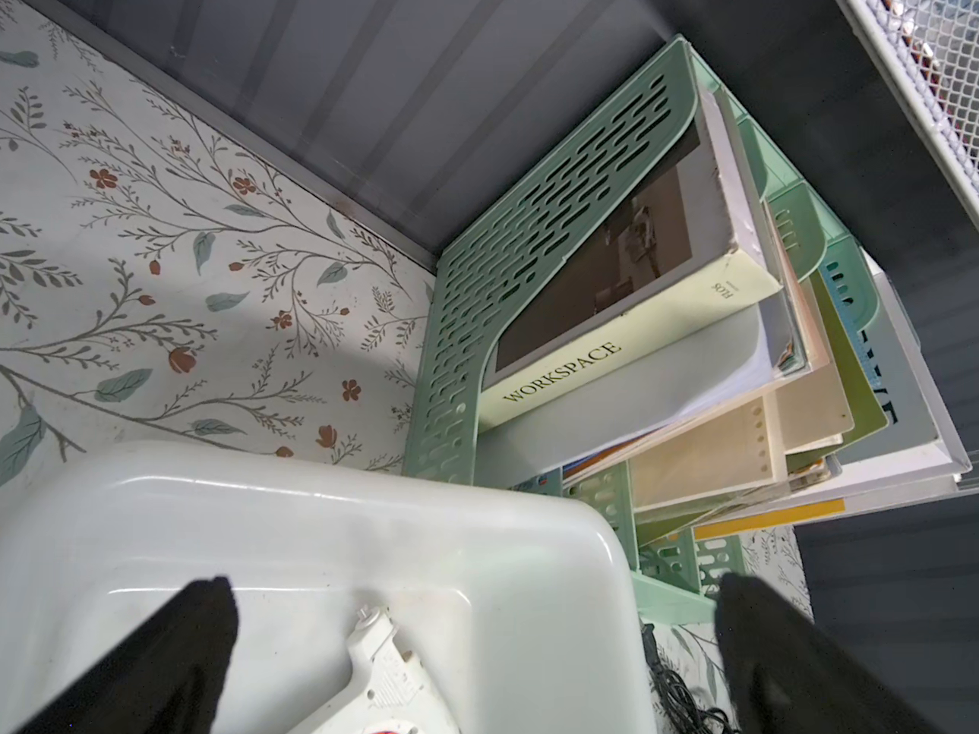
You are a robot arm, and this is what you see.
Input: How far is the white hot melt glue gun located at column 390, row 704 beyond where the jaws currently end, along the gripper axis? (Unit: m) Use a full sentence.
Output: Ignoring sideways offset, the white hot melt glue gun located at column 390, row 704 is ahead of the fingertips along the tool axis by 0.105 meters.
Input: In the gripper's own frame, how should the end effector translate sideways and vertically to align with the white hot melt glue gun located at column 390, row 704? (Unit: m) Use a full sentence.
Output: The in-plane displacement from the gripper axis to the white hot melt glue gun located at column 390, row 704 amounts to 0.045 meters to the left and 0.233 meters down.
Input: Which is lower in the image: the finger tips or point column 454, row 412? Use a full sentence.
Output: In the image, the finger tips appear lower than point column 454, row 412.
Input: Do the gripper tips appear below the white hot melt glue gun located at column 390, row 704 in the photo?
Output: No.
